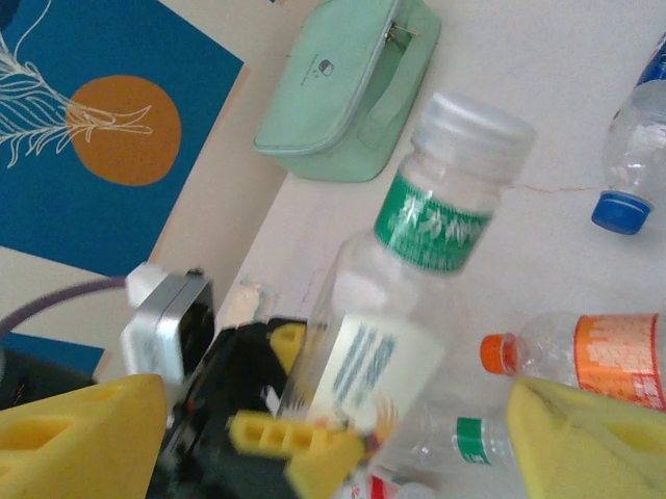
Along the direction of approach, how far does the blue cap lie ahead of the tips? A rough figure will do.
About 18 centimeters
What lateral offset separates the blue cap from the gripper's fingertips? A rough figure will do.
19 centimeters right
